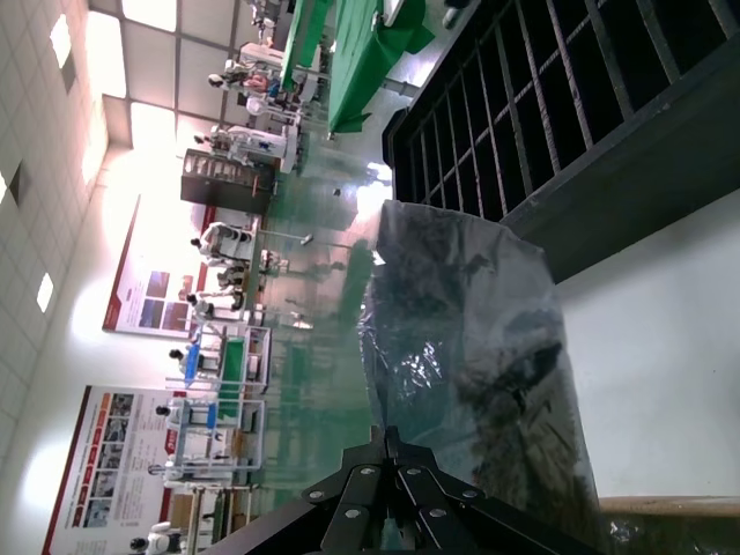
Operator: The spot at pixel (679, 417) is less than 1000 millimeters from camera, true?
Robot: Yes
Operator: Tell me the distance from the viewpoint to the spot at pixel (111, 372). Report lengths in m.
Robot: The camera is 6.926 meters from the spot at pixel (111, 372).
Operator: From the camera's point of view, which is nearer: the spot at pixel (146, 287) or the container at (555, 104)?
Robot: Looks like the container at (555, 104).
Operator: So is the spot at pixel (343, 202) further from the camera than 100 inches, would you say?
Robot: Yes
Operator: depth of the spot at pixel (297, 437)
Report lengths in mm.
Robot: Around 4612 millimeters.
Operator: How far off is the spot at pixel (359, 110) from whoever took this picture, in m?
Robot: Looks like 1.915 meters.
